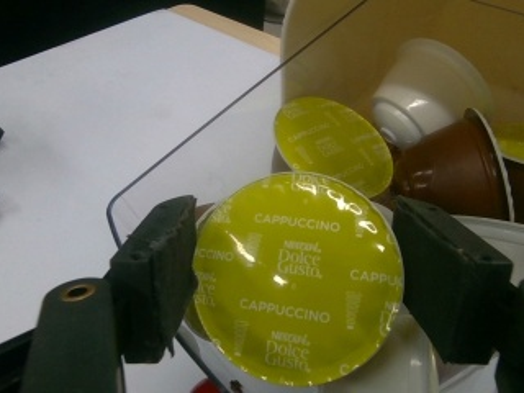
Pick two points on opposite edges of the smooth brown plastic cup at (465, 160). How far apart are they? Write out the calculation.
Actual size ~ 3.4 cm
Edge pixels: (402, 154), (502, 165)
Size in the image = sqrt((502 - 402)**2 + (165 - 154)**2) = 101 px
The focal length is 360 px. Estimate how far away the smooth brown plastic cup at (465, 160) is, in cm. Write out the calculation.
Distance from the camera = focal length * actual size / size in the image = 360 * 3.4 / 101 = 12.1 cm
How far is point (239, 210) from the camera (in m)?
0.091
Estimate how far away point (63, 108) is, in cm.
38.4
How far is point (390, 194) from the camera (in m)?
0.141
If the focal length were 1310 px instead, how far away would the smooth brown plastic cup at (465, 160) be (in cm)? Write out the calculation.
Distance from the camera = focal length * actual size / size in the image = 1310 * 3.4 / 101 = 44.1 cm
